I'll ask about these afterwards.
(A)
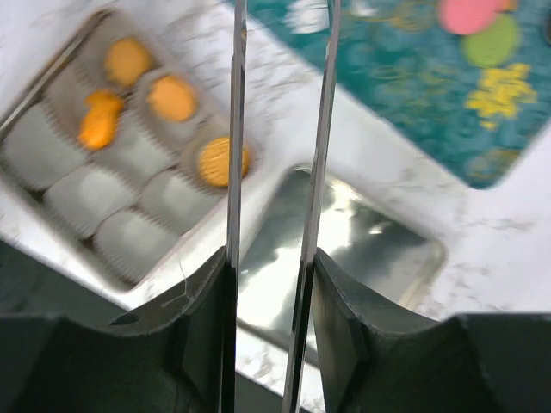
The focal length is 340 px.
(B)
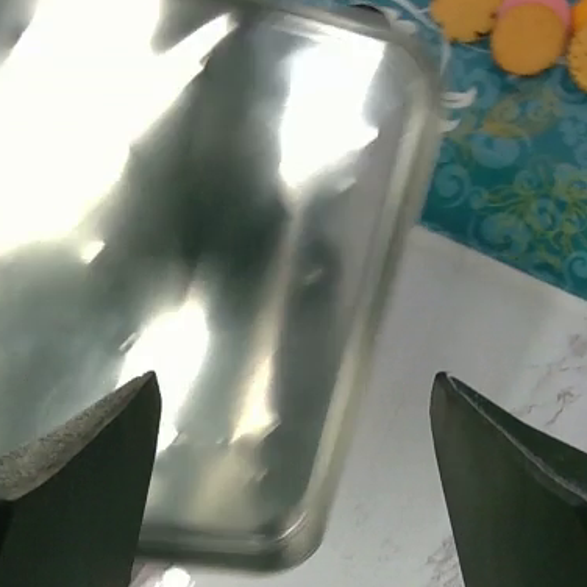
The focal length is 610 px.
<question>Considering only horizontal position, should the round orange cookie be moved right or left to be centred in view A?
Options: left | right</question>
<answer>right</answer>
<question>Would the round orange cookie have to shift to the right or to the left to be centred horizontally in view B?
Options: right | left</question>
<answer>left</answer>
